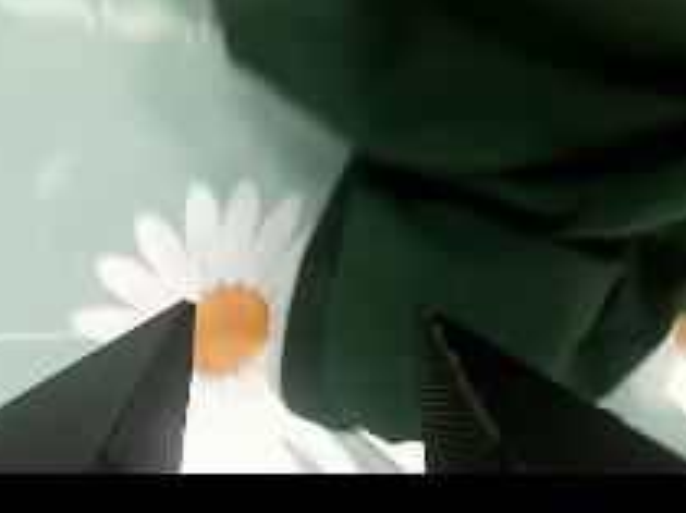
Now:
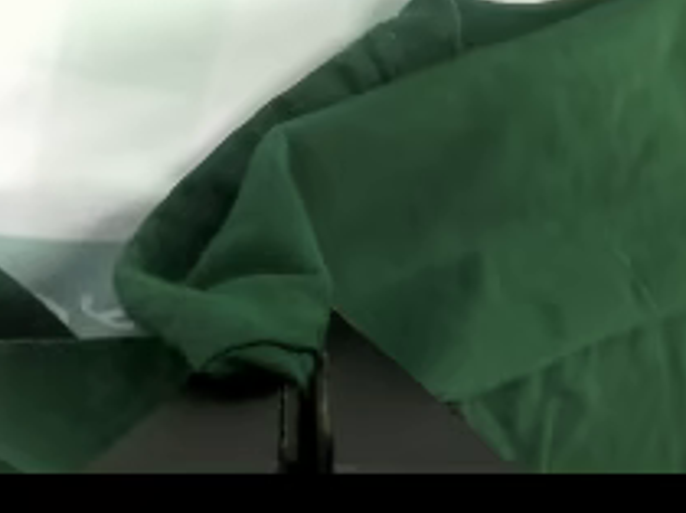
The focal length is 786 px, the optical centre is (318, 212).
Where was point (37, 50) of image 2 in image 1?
out of view
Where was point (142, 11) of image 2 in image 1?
out of view
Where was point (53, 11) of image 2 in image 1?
out of view
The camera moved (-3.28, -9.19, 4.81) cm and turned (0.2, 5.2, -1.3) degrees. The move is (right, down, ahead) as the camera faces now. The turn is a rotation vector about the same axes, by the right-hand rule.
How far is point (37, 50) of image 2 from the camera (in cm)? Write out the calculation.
Same point in image 1: out of view, so can't triangulate
Depth ≈ 17.9 cm
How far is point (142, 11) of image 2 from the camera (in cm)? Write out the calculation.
Same point in image 1: out of view, so can't triangulate
Depth ≈ 19.1 cm
